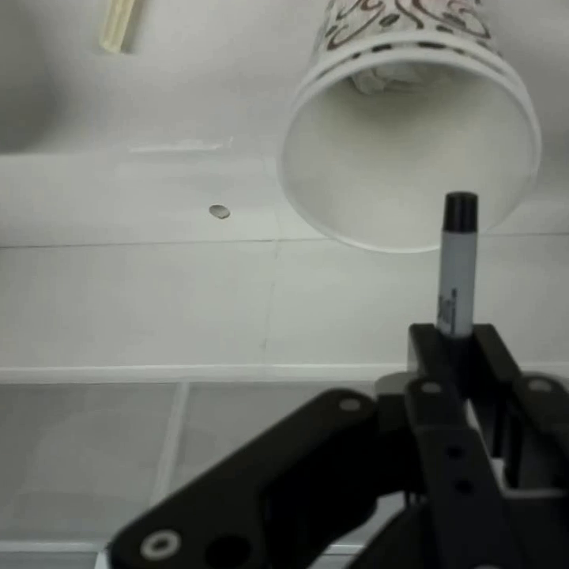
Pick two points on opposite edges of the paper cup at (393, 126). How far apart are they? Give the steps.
True size ~ 7.9 cm
Endpoints: (285, 126), (538, 126)
Apparent size = 538 - 285 = 253 px
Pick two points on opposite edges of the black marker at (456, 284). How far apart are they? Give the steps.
True size ~ 3.9 cm
Endpoints: (453, 339), (462, 191)
Apparent size = sqrt((462 - 453)**2 + (339 - 191)**2) = 148 px
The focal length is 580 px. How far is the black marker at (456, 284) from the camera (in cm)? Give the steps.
Depth = focal length * true size / apparent size = 580 * 3.9 / 148 = 15.3 cm
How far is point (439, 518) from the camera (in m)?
0.080
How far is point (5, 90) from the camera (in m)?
0.326
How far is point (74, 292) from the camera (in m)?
0.420
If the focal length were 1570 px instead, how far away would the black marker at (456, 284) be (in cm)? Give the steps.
Depth = focal length * true size / apparent size = 1570 * 3.9 / 148 = 41.4 cm
